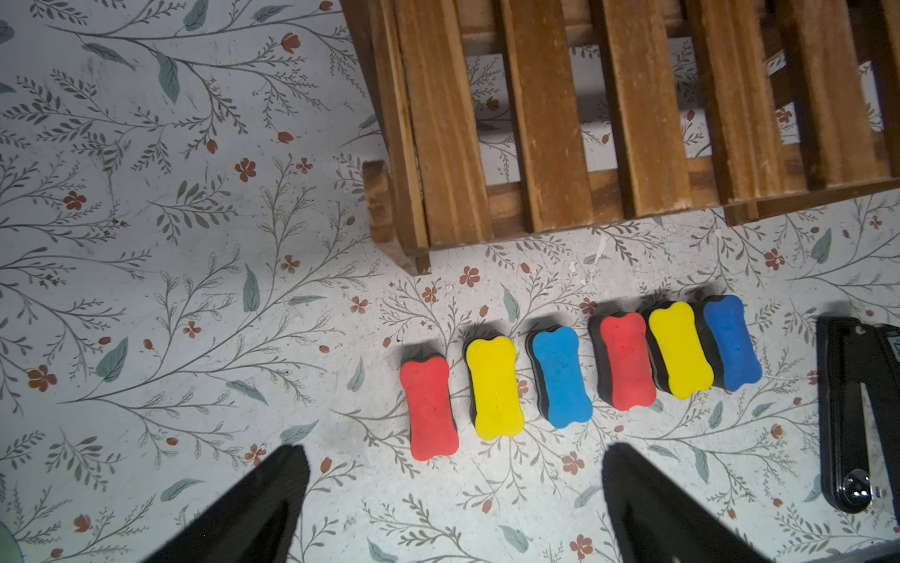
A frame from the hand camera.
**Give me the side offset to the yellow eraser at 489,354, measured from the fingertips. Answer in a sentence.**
With respect to the gripper tips, the lateral displacement of the yellow eraser at 489,354 is 1.2 inches right.

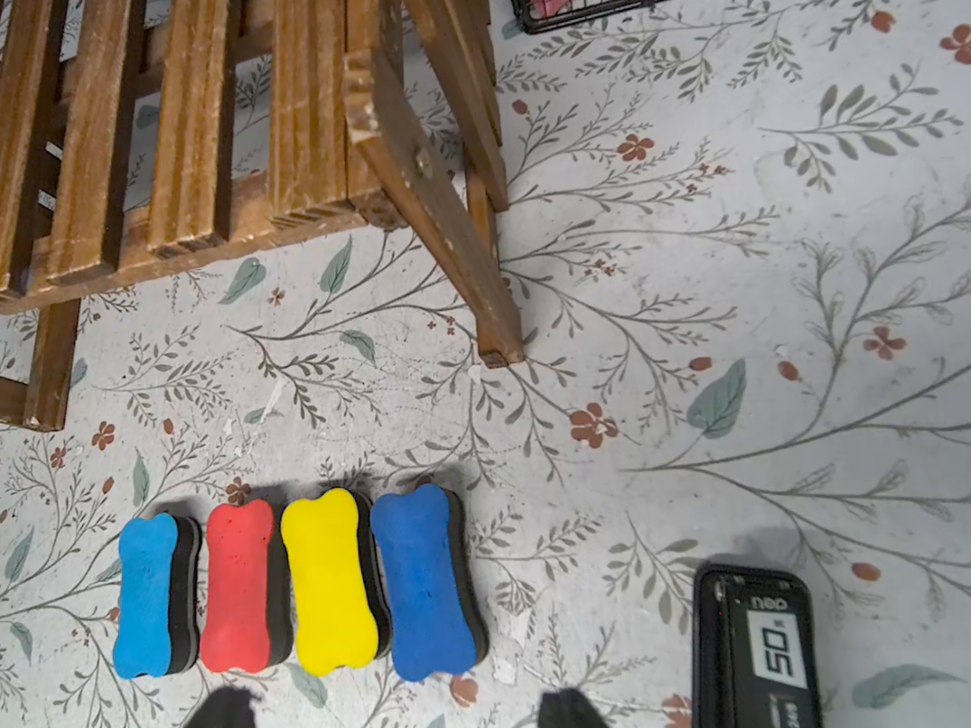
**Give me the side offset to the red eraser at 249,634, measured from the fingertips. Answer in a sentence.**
With respect to the gripper tips, the lateral displacement of the red eraser at 249,634 is 2.7 inches left.

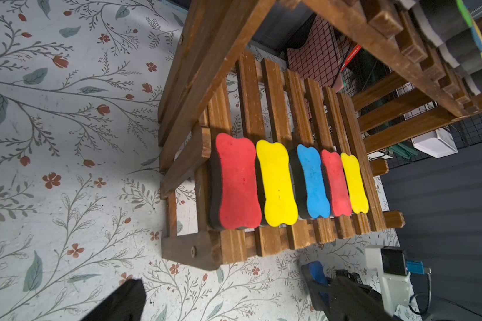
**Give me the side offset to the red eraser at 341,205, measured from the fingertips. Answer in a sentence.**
With respect to the gripper tips, the lateral displacement of the red eraser at 341,205 is 4.4 inches right.

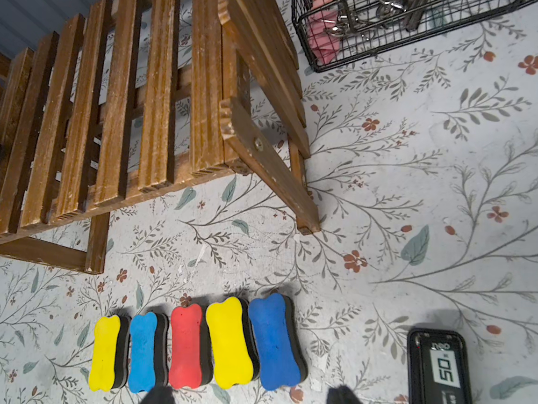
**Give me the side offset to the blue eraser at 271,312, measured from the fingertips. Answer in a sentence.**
With respect to the gripper tips, the lateral displacement of the blue eraser at 271,312 is 0.6 inches right.

